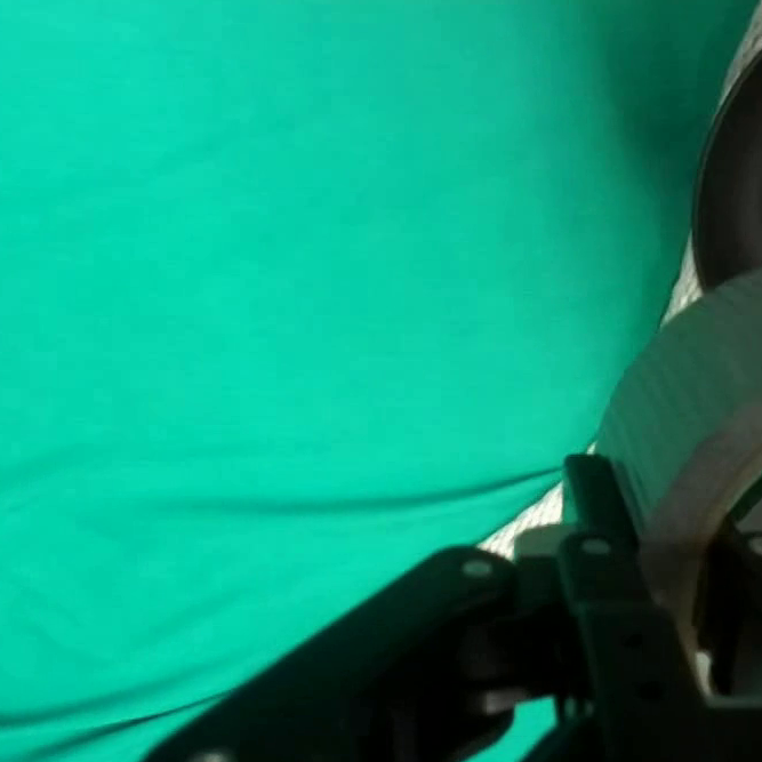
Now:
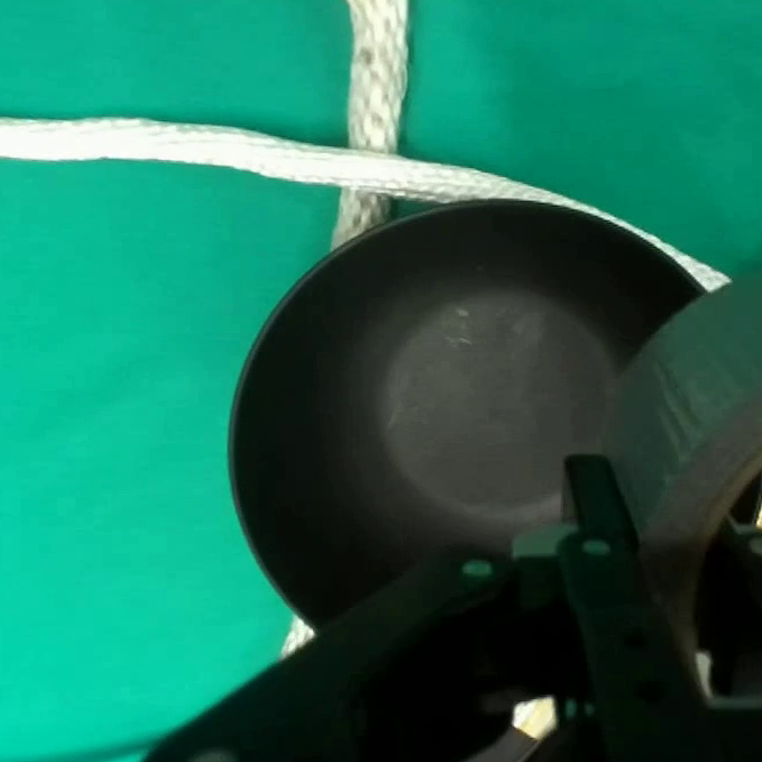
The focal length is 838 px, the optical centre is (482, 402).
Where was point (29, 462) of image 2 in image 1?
[436, 219]
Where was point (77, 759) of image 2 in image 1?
[417, 499]
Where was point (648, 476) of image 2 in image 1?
on the gripper
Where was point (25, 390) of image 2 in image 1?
[448, 151]
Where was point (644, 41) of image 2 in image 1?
out of view
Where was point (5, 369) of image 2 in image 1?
[435, 131]
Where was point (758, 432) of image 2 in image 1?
on the gripper
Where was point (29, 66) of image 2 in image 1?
out of view
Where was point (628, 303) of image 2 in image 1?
out of view
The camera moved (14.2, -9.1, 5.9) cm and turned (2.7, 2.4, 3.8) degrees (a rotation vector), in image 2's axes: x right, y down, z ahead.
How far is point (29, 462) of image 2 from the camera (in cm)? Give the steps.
Same point in image 1: (436, 219)
Lens distortion: small
Corrected for the turn = (436, 219) rotated by (-2.7, -2.4, -3.8) degrees = (391, 264)
Disparity in x = 391 - 29 = 362 px
Pixels from centre = 391 - 482 = -91 px
Depth = (focal length * move right - pixels from centre * move ahead) / disparity = (838 * 14.2 - (-91) * 5.9) / 362 = (11899.6 - (-536.9)) / 362 = 12436.5 / 362 = 34.4 cm
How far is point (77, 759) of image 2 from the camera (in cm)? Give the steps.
Same point in image 1: (417, 499)
Lens distortion: small
Corrected for the turn = (417, 499) rotated by (-2.7, -2.4, -3.8) degrees = (389, 545)
Disparity in x = 389 - 77 = 312 px
Pixels from centre = 389 - 482 = -93 px
Depth = (focal length * move right - pixels from centre * move ahead) / disparity = (838 * 14.2 - (-93) * 5.9) / 312 = (11899.6 - (-548.7)) / 312 = 12448.3 / 312 = 39.9 cm
